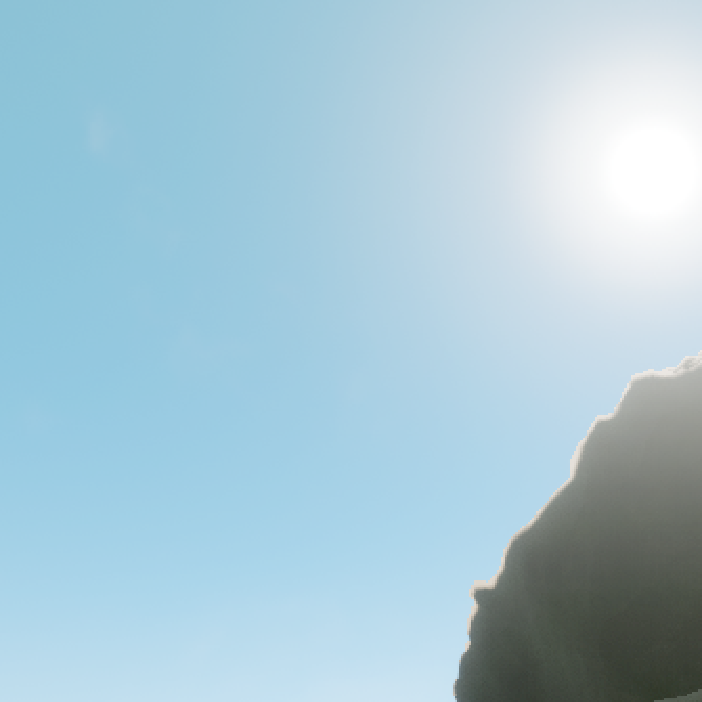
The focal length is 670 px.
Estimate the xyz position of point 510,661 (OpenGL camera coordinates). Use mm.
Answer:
(11970, -23428, -47506)

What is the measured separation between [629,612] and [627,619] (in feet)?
1.34

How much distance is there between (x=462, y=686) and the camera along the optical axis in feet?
172

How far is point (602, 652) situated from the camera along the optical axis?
114 ft

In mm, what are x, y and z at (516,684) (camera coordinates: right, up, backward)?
(11946, -24158, -45458)

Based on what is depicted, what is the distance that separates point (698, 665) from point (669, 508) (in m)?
8.51

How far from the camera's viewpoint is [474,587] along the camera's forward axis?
5054cm

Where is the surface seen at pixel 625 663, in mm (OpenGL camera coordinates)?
(15027, -17205, -34247)

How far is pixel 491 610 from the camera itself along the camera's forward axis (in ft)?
164

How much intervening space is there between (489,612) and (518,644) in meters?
3.73

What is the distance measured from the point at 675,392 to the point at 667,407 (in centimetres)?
120

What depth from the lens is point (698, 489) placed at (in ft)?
119

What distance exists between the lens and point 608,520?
38.6 meters

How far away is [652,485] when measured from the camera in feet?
125

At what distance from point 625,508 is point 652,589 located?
193 inches

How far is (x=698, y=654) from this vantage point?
109ft

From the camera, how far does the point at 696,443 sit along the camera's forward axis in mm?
38198
